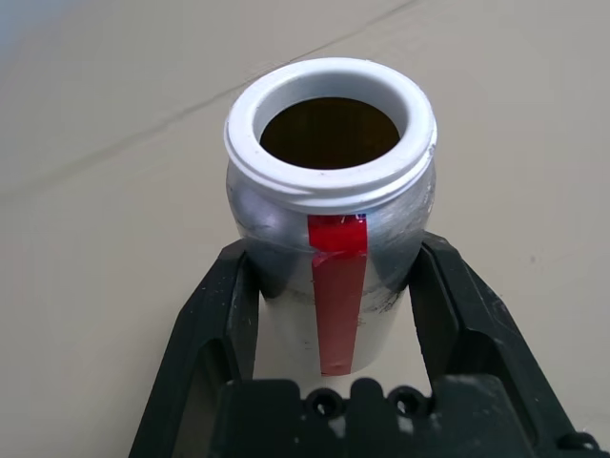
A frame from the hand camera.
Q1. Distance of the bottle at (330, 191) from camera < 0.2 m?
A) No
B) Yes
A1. B

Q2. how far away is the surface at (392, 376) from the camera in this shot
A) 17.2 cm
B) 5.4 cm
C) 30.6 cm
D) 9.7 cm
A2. A

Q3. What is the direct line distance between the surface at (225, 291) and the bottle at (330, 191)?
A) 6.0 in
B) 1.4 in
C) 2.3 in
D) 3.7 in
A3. B

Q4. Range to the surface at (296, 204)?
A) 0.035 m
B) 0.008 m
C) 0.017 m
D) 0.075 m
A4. D

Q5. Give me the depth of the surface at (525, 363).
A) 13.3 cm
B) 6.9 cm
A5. B

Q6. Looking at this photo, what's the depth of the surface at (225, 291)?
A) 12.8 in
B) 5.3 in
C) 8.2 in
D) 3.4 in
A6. D

